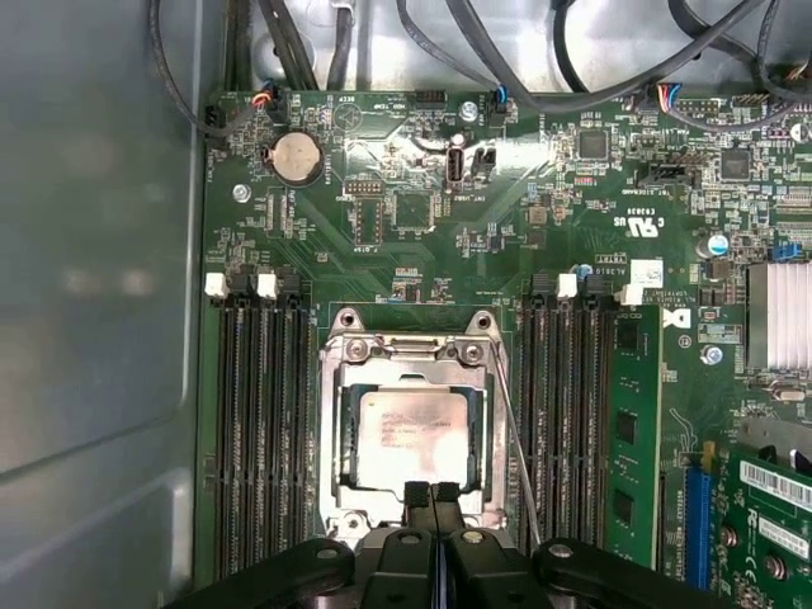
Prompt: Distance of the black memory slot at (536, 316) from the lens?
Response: I'd say 8.0in.

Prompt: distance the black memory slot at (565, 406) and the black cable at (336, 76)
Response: My estimate is 6.8in.

